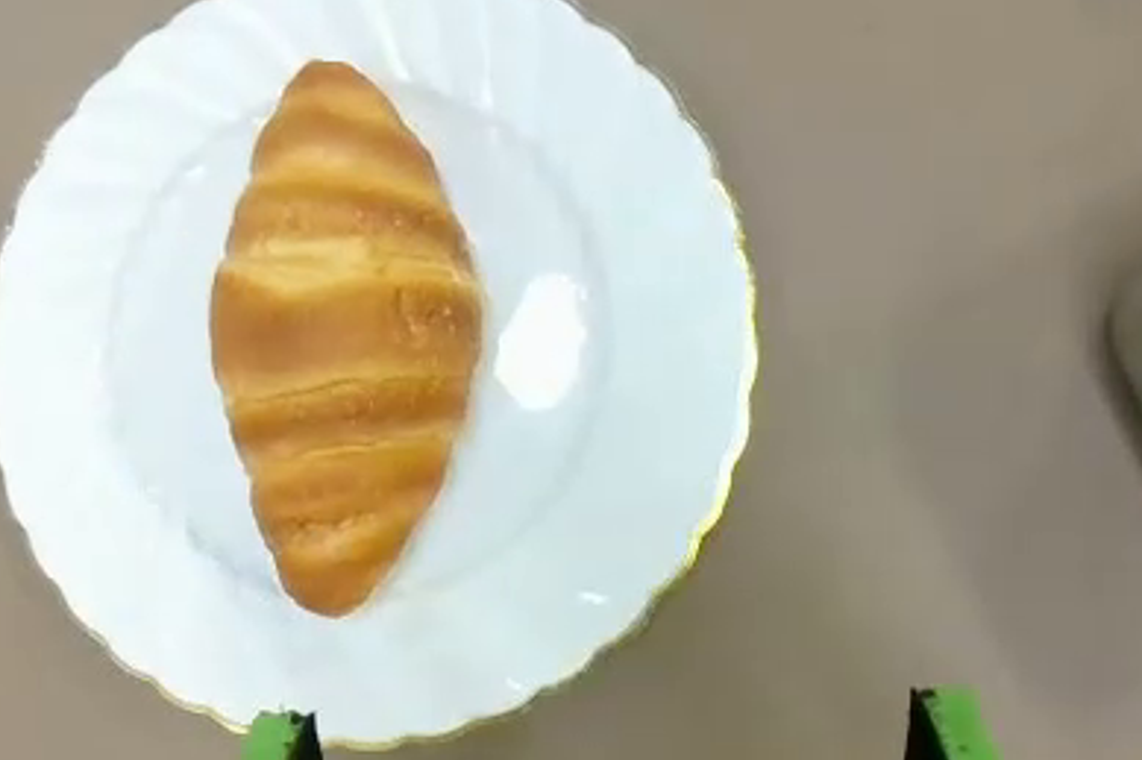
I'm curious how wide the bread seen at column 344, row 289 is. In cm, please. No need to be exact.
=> approx. 7 cm
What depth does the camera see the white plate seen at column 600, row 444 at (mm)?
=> approx. 280 mm
